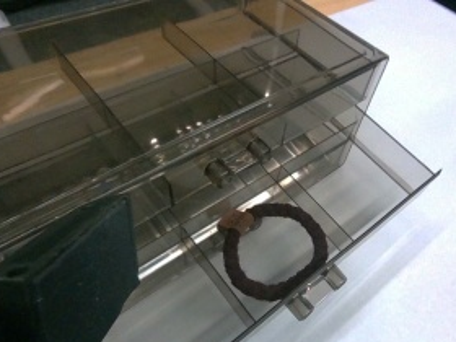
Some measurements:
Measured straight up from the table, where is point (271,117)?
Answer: About 102 mm
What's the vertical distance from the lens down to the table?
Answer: About 222 mm
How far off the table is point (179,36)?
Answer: About 86 mm
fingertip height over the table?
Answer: About 127 mm
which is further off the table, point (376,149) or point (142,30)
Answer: Point (142,30)
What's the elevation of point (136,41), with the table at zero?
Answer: About 85 mm
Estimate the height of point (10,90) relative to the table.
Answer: About 81 mm
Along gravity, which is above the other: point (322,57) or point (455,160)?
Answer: Point (322,57)
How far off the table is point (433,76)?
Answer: About 0 mm
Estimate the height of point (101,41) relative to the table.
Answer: About 89 mm
